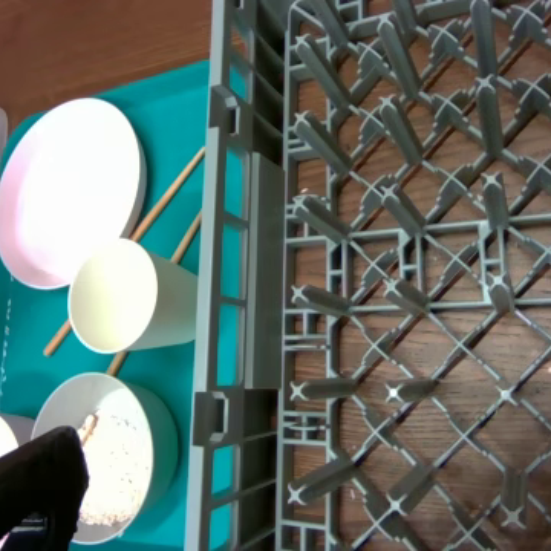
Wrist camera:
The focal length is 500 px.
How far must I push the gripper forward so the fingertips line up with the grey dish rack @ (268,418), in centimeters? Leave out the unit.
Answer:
20.5
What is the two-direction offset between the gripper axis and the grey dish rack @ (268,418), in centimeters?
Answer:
3.8 to the left, then 16.8 down
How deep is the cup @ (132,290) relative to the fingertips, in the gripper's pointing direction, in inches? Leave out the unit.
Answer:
8.8
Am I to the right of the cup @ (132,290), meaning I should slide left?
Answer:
yes
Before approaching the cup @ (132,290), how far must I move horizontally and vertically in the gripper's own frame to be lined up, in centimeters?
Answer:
12.6 to the left, then 7.6 down
